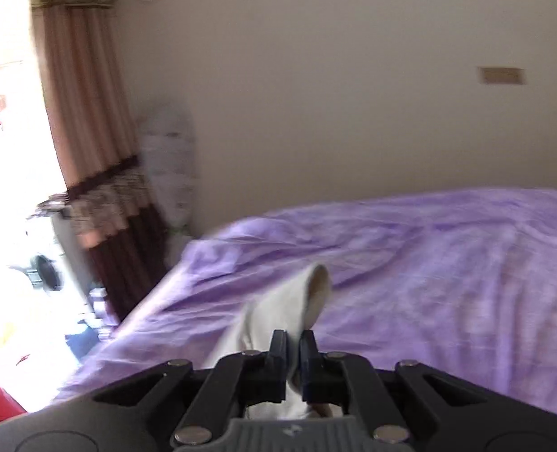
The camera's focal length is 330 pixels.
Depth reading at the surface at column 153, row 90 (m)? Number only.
1.91

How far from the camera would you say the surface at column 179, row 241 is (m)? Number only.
2.03

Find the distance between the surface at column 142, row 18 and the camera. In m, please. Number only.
1.73

